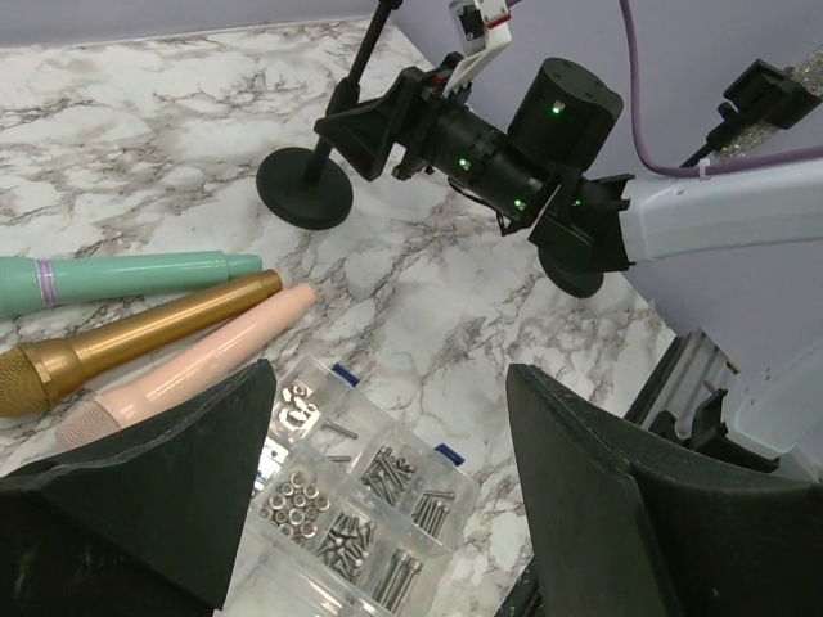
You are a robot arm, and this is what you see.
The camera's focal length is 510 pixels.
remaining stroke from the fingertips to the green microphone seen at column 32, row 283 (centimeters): 17.0
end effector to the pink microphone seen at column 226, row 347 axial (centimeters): 16.5
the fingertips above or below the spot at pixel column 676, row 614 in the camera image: above
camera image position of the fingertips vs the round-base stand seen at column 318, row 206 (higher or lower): lower
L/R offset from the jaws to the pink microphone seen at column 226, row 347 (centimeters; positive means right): -14.9
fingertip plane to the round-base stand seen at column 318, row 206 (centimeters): 36.6
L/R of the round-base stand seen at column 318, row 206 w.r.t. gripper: left
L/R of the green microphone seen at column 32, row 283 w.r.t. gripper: left
